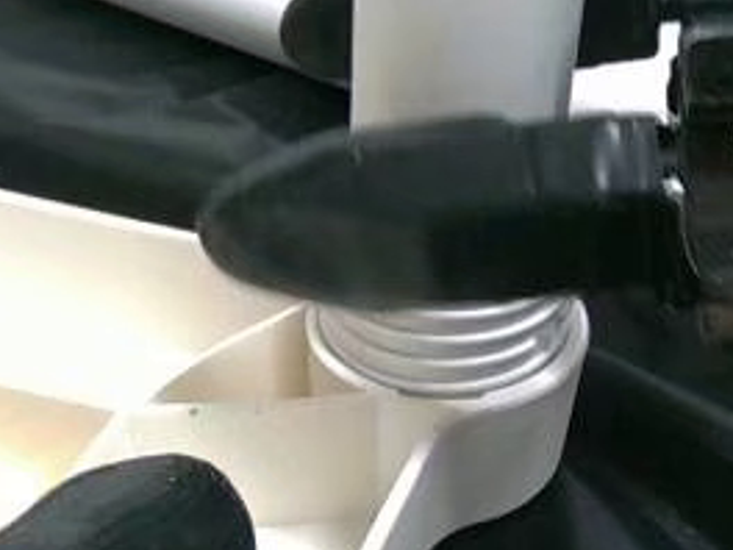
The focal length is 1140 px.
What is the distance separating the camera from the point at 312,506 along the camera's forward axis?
0.755 ft

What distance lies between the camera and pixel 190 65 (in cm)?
40.6

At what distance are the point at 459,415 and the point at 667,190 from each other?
0.07 metres

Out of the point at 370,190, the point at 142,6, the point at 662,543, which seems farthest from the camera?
the point at 142,6

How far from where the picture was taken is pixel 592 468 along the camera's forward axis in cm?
25.0

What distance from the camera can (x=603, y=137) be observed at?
6.46 inches

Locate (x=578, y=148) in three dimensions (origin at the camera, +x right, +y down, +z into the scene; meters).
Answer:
(0.031, -0.018, 0.164)

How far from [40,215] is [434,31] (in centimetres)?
11.5

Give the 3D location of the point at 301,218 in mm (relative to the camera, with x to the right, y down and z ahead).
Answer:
(-9, -8, 174)

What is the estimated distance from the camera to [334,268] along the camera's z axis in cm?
17.5

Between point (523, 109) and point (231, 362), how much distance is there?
0.281 ft

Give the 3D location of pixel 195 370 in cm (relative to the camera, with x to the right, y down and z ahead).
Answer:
(-3.4, 2.0, 23.3)

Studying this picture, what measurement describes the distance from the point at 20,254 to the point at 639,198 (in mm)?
153

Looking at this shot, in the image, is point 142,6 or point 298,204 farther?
point 142,6

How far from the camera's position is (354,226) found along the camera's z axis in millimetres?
169

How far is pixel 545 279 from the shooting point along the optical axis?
0.559 feet

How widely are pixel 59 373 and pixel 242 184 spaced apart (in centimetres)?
9.4

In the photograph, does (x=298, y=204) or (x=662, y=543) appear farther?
(x=662, y=543)

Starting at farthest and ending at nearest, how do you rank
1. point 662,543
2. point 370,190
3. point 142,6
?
1. point 142,6
2. point 662,543
3. point 370,190

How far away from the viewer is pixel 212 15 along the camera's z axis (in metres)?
0.41

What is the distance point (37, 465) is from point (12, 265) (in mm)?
49

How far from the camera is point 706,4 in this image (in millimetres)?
171
